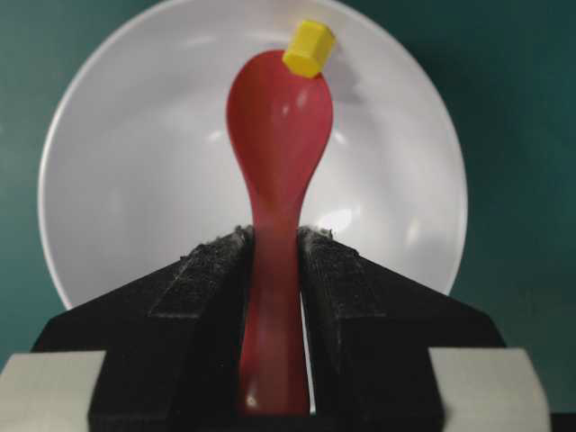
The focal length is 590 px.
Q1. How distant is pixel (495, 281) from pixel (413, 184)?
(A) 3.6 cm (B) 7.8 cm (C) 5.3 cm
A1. B

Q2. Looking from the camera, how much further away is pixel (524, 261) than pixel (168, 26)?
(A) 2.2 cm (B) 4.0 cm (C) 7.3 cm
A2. B

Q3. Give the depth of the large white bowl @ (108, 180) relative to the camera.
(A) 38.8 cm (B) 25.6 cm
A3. B

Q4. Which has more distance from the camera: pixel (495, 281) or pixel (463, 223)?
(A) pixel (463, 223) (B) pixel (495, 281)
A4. B

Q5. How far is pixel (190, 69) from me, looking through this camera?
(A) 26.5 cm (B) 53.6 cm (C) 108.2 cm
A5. A

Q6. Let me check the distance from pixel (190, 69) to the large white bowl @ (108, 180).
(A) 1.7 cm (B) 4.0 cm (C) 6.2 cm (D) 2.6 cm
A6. C

